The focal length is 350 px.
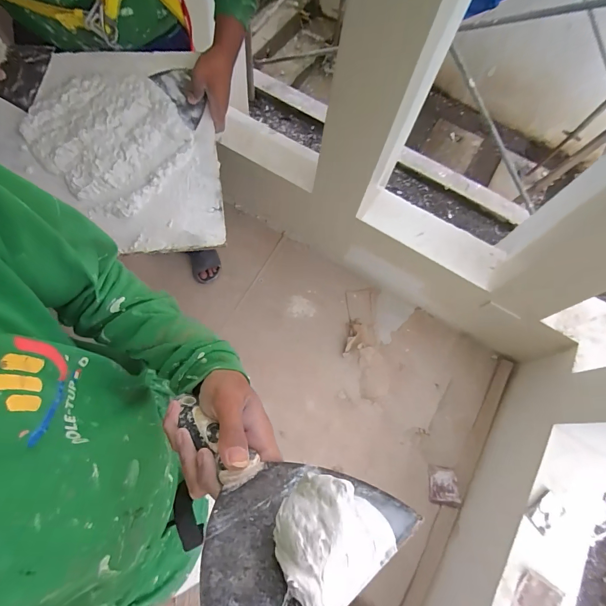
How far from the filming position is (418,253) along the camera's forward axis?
137.2 cm

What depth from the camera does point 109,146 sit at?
621 mm

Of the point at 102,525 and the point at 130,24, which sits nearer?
the point at 102,525

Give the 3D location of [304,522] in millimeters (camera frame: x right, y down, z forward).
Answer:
(1, 119, 187)

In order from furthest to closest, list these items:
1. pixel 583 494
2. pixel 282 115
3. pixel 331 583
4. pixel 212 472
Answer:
pixel 282 115
pixel 583 494
pixel 212 472
pixel 331 583

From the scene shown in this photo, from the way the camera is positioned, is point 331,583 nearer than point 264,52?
Yes

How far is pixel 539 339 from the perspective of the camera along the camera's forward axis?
131.5 centimetres

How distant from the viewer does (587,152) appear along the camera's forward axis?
2.090 metres

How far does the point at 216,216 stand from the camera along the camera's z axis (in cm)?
66.6

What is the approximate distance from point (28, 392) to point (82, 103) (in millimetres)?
623

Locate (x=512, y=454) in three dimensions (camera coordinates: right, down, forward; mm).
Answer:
(744, 539, 1257)

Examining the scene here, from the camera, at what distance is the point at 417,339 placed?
1.531 meters

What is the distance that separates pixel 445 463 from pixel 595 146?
1955 mm

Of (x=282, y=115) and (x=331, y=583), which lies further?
(x=282, y=115)

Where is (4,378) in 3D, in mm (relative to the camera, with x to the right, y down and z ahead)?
(-198, 50, 223)

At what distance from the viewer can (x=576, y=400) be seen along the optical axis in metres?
1.103

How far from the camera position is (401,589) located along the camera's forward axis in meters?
1.200

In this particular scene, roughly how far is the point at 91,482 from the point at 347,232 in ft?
4.412

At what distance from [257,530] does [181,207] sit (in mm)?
581

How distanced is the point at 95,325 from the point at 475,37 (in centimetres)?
281.2

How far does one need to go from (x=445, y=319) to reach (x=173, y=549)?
1.349m

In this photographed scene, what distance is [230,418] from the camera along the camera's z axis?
266 millimetres

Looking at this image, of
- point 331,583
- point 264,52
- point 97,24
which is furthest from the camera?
point 264,52
